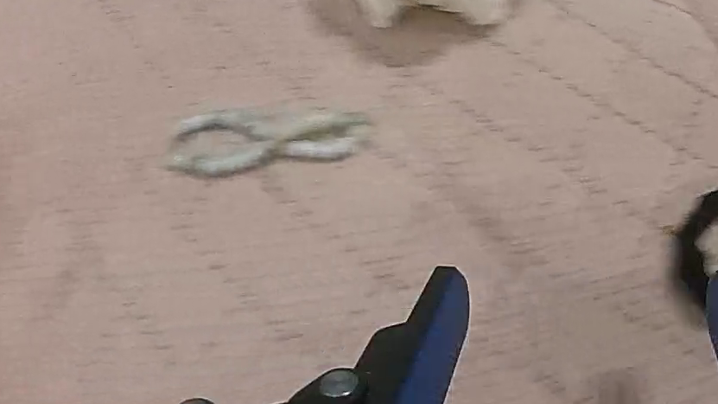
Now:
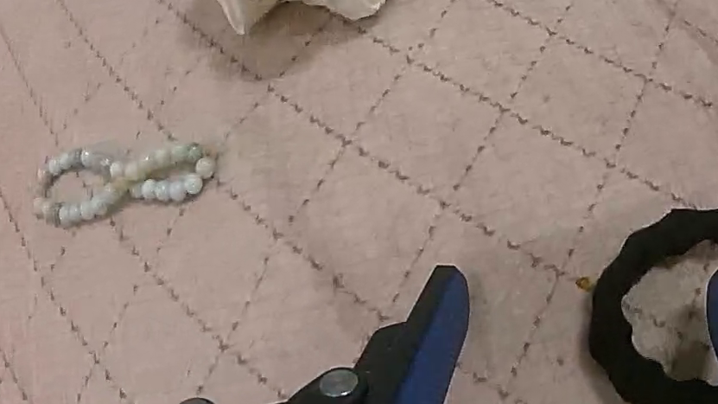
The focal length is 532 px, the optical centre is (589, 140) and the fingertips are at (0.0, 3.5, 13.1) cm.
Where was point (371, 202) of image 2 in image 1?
[504, 166]
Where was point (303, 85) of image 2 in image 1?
[438, 73]
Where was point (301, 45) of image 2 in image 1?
[430, 41]
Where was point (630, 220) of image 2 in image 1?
[697, 187]
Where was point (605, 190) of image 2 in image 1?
[677, 167]
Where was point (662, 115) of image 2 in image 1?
[715, 116]
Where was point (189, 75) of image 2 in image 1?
[327, 56]
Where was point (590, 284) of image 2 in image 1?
[670, 231]
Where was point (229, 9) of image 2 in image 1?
[375, 5]
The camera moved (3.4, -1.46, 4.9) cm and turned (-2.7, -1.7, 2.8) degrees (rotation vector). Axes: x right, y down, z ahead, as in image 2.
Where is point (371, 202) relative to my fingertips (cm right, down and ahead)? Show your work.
Same point in image 1: (504, 166)
Lens distortion: too large to triangulate
Depth ~ 12.9 cm
Right of the camera ~ -5.6 cm
Down from the camera ~ 1.6 cm
Offset = (right, down, depth) - fingertips = (-5.6, 1.6, 12.9) - (0.0, 3.5, 13.1) = (-5.6, -1.9, -0.2) cm
Between the fingers? no
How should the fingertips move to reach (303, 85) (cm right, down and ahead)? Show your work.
Same point in image 1: (438, 73)
Lens distortion: too large to triangulate
Depth ~ 14.2 cm
Right of the camera ~ -8.6 cm
Down from the camera ~ -1.7 cm
Offset = (right, down, depth) - fingertips = (-8.6, -1.7, 14.2) - (0.0, 3.5, 13.1) = (-8.6, -5.2, 1.1) cm
Between the fingers? no
